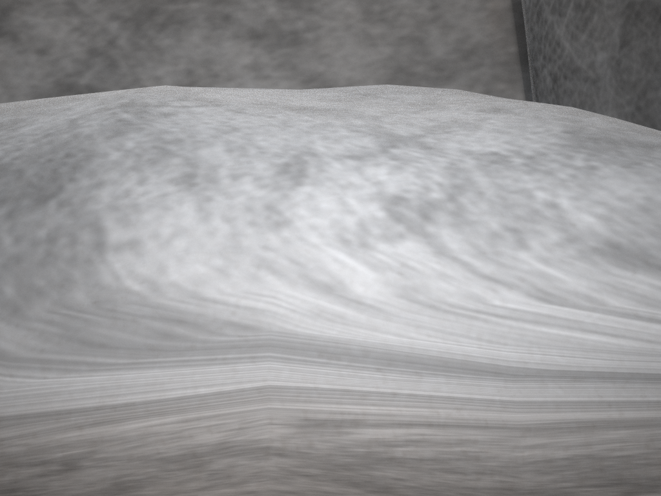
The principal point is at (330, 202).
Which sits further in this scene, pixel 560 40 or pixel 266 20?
pixel 266 20

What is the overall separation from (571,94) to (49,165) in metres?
0.32

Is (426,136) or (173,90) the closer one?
(426,136)

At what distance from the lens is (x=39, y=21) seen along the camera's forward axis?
17.6 inches

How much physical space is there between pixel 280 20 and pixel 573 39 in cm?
21

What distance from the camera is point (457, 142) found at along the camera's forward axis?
0.67ft

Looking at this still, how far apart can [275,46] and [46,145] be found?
271 millimetres

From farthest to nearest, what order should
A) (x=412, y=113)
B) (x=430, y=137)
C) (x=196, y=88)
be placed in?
(x=196, y=88)
(x=412, y=113)
(x=430, y=137)

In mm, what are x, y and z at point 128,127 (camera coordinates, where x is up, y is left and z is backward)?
(26, 70, -198)

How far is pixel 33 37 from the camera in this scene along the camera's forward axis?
0.45 metres

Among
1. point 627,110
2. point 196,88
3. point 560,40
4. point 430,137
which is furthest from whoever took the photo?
point 560,40

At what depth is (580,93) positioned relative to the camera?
1.20 feet

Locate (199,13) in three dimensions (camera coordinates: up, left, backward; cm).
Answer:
(15, 10, -44)

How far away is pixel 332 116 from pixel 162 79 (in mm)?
258

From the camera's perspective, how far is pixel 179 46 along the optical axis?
1.45 ft

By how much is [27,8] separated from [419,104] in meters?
0.35

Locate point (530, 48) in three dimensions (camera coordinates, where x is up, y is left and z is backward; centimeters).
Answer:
(11, -14, -41)

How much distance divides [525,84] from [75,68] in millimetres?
347

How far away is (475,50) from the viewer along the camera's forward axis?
43 cm

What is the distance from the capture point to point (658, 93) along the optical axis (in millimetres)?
318

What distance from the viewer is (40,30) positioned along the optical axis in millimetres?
447

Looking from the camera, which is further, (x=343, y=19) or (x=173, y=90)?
(x=343, y=19)

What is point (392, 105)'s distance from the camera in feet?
0.87
